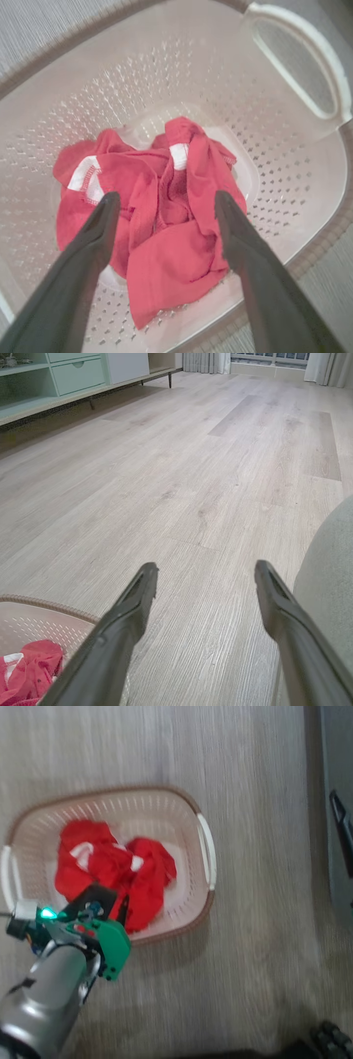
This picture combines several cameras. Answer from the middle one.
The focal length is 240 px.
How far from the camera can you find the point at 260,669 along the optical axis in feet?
1.484

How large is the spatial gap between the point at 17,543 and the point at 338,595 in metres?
0.826

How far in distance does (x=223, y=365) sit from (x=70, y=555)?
3.410m

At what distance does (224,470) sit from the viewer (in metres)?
1.088

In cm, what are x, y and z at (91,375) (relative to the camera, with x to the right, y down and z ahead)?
(-50.5, -92.1, 150.4)

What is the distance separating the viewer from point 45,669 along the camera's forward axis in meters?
0.413

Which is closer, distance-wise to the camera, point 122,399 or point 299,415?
point 299,415

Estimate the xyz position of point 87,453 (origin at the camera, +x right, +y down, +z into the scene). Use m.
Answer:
(-0.440, -0.377, 1.263)

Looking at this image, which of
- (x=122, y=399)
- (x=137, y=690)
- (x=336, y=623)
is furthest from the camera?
(x=122, y=399)

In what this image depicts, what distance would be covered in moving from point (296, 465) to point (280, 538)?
571mm

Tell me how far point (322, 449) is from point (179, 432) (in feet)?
2.689

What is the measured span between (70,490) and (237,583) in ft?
2.421

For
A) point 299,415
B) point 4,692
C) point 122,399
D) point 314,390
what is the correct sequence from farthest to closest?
point 314,390
point 122,399
point 299,415
point 4,692

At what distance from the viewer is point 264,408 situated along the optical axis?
1913 mm

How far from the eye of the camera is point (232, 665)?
46.3cm

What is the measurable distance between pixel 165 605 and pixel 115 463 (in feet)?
2.633

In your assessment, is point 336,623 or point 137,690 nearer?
point 336,623

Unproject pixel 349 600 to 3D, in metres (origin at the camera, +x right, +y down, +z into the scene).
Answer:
(0.155, 0.064, 0.202)

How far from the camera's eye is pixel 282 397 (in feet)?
7.185

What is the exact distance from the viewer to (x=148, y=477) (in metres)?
1.051

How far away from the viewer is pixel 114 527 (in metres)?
0.807

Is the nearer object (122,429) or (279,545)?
(279,545)

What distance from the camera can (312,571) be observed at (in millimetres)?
322
